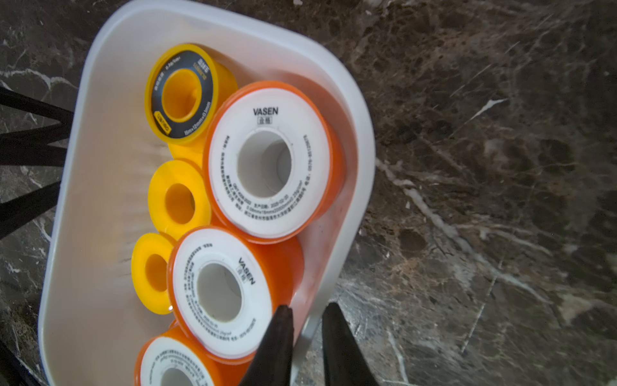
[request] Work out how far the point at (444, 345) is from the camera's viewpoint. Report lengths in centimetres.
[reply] Measured from the camera, the point at (444, 345) is 13.6 cm away.
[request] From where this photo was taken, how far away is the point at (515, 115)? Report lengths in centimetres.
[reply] The point at (515, 115) lies at roughly 11.9 cm from the camera.
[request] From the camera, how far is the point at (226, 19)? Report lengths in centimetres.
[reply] Looking through the camera, the point at (226, 19) is about 9.8 cm away.
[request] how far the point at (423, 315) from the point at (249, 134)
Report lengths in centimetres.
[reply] The point at (423, 315) and the point at (249, 134) are 14.7 cm apart.
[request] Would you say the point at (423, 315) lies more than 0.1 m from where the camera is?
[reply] yes
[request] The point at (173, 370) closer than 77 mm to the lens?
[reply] no
